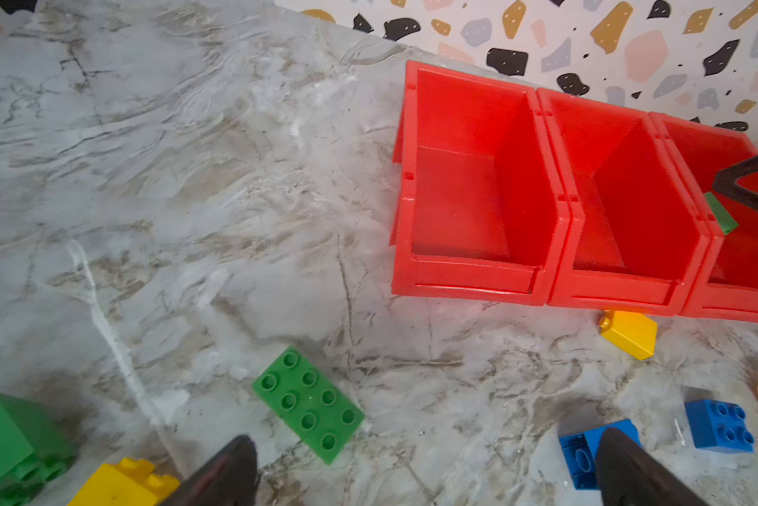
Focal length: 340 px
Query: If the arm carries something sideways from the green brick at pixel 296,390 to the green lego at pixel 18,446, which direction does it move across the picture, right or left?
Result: left
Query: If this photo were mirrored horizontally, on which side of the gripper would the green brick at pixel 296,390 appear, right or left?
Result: right
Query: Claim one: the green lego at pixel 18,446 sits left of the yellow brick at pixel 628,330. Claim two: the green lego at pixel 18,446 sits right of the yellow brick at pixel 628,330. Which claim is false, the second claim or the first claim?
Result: the second claim
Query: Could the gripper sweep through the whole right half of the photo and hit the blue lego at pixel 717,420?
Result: yes
